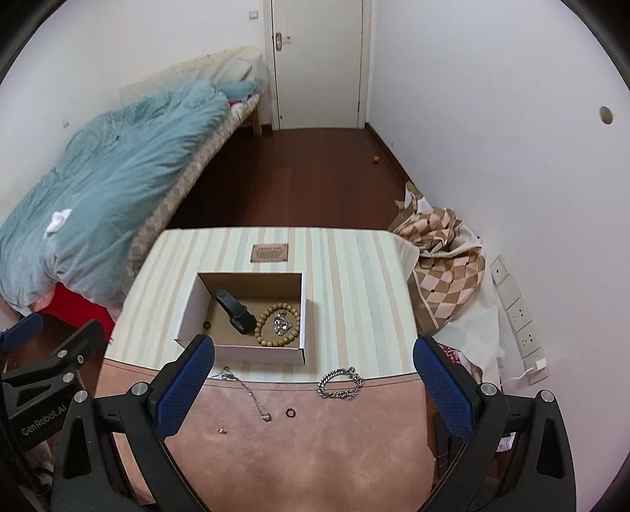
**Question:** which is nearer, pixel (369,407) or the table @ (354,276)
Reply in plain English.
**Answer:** Out of pixel (369,407) and the table @ (354,276), closest to the camera is pixel (369,407).

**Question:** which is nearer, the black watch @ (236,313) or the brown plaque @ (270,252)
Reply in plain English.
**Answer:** Out of the black watch @ (236,313) and the brown plaque @ (270,252), closest to the camera is the black watch.

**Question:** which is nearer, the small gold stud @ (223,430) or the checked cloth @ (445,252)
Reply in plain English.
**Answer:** Out of the small gold stud @ (223,430) and the checked cloth @ (445,252), closest to the camera is the small gold stud.

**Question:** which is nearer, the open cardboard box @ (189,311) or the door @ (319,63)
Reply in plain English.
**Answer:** Out of the open cardboard box @ (189,311) and the door @ (319,63), closest to the camera is the open cardboard box.

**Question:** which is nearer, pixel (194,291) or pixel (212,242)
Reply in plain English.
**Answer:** Out of pixel (194,291) and pixel (212,242), closest to the camera is pixel (194,291).

